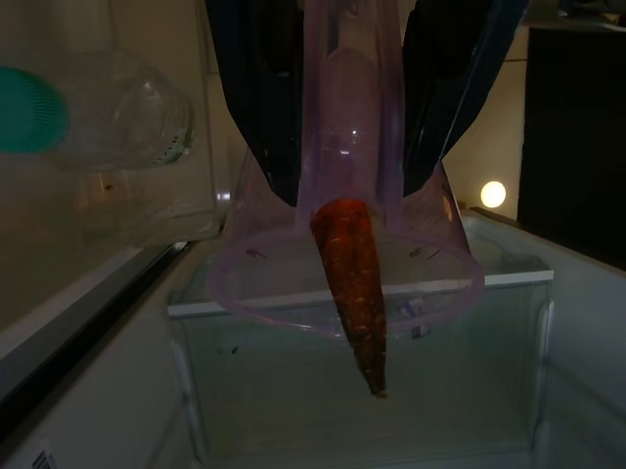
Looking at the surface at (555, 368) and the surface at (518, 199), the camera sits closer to the surface at (555, 368).
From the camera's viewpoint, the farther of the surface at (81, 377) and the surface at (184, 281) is the surface at (184, 281).
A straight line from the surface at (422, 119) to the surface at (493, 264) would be 47.3 centimeters long.
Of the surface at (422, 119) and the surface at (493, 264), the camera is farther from the surface at (493, 264).
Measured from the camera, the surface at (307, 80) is 7.9 centimeters away.
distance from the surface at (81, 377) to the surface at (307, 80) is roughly 27.0 centimeters
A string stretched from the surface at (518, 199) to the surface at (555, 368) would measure 38.5 centimeters.
